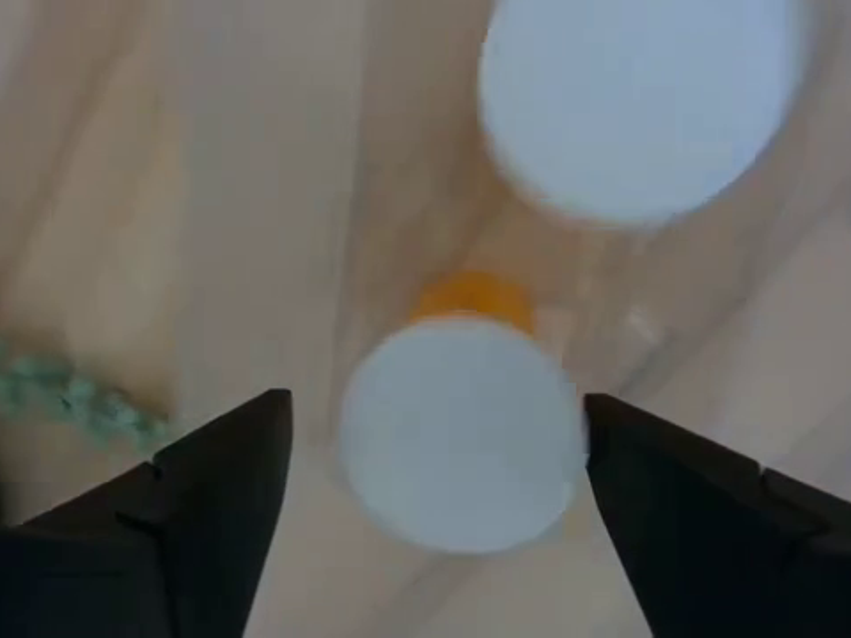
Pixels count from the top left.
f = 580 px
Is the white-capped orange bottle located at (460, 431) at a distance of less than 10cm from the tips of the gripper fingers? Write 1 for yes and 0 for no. 1
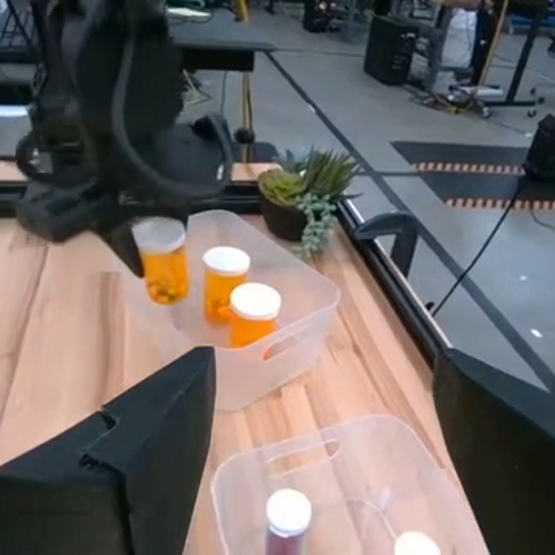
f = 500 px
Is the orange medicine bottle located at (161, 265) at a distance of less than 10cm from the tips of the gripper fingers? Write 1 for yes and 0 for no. 0
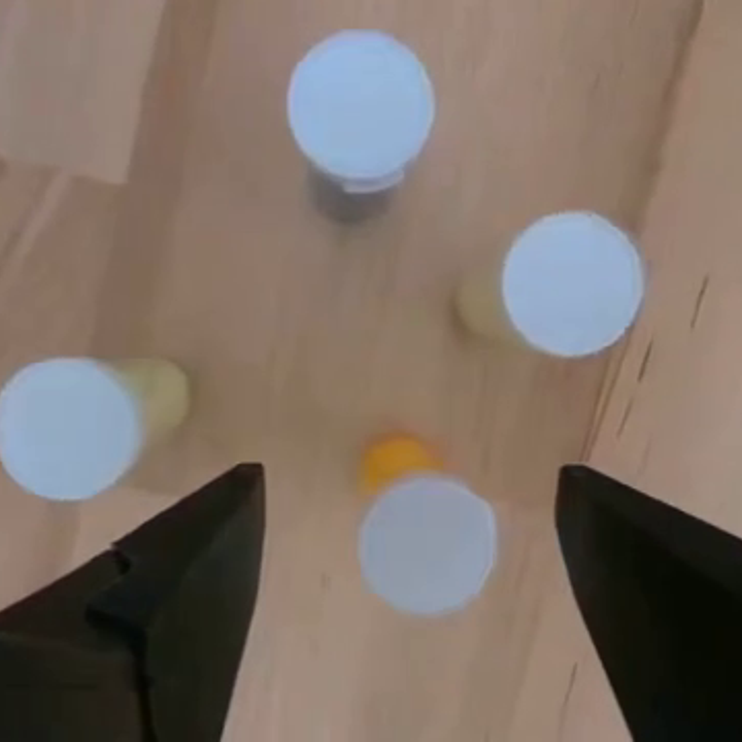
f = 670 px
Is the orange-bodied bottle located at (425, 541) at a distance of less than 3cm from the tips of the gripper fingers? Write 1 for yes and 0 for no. 1
